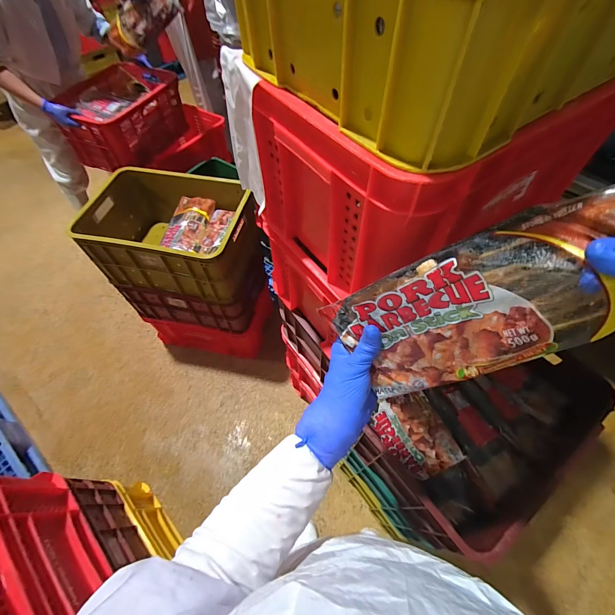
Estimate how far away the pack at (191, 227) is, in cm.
110.4
